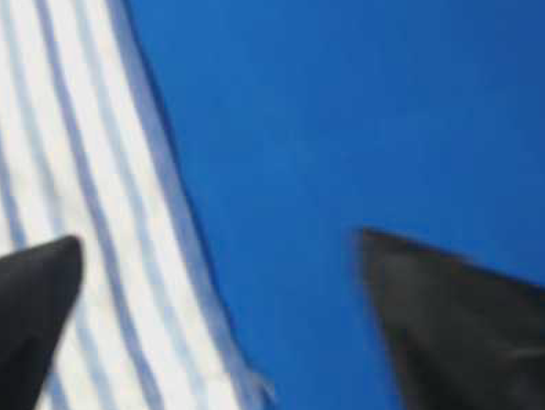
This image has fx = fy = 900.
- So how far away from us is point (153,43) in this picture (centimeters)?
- About 34 cm
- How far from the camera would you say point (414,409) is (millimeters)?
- About 140 mm
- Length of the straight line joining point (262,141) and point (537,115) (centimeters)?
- About 10 cm
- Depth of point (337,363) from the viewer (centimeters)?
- About 29 cm
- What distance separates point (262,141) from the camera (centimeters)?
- About 32 cm
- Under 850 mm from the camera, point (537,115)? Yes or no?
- Yes
